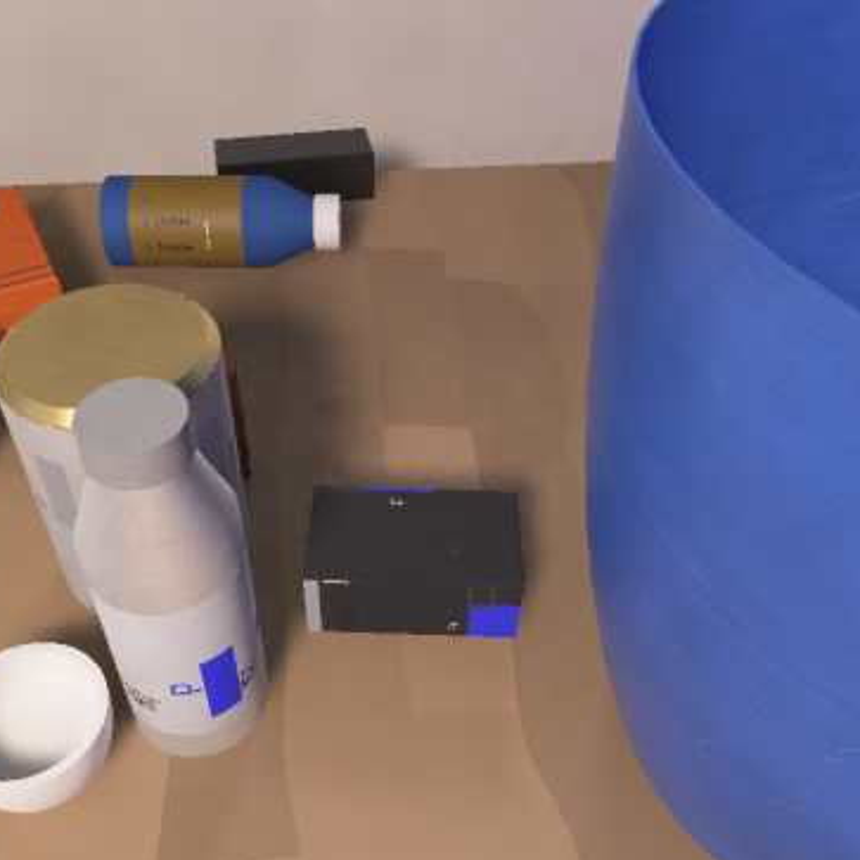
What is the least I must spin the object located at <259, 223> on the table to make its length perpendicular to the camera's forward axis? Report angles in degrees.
2
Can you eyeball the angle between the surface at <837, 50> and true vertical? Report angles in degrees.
2
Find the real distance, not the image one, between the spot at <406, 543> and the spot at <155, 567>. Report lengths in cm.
12
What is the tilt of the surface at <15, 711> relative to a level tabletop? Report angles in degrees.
1
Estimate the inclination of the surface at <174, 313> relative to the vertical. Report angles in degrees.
90
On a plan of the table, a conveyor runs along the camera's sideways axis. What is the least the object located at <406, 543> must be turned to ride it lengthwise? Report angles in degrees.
0
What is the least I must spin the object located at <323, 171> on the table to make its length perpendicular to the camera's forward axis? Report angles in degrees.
12
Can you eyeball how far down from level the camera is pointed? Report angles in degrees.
43
